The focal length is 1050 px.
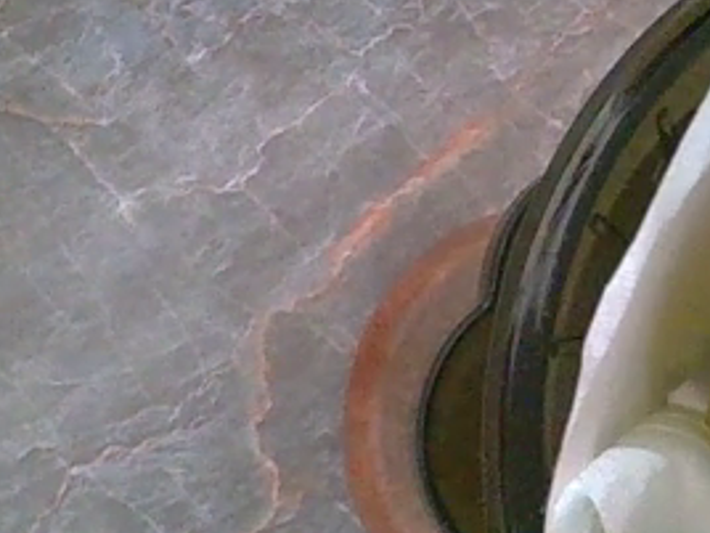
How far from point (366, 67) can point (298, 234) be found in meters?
0.045

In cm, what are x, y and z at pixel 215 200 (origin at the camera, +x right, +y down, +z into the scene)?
(-3.2, -1.5, 25.1)

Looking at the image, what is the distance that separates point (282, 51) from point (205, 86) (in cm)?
2.0

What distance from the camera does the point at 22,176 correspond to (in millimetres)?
247

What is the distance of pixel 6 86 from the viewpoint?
24.9 cm

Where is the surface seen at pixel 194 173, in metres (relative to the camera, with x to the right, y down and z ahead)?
(-0.037, -0.022, 0.251)

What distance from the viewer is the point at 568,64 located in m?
0.266

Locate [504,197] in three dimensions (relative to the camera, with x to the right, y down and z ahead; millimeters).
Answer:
(38, -17, 258)

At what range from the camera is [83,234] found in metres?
0.246

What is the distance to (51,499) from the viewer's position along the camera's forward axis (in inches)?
9.30

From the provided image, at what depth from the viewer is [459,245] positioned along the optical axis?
25.4cm

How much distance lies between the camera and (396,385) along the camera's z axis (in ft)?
0.807

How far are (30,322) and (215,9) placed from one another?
0.086 m

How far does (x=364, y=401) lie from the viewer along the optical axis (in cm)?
24.6

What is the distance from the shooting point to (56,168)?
248mm

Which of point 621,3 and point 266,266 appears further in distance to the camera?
point 621,3

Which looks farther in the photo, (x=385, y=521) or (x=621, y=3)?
(x=621, y=3)

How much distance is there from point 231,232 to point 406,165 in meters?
0.045

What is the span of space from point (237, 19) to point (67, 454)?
0.360ft
